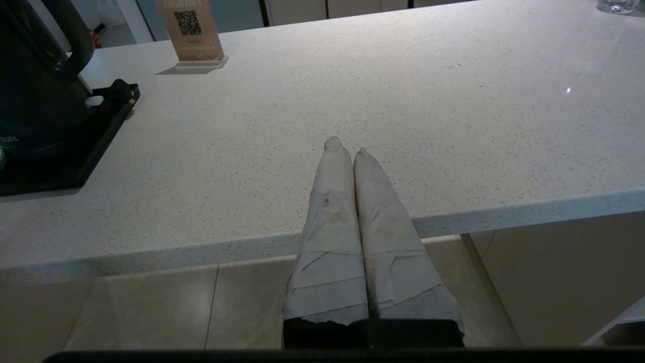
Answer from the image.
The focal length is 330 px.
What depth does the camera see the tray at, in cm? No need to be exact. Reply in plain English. About 42 centimeters from the camera.
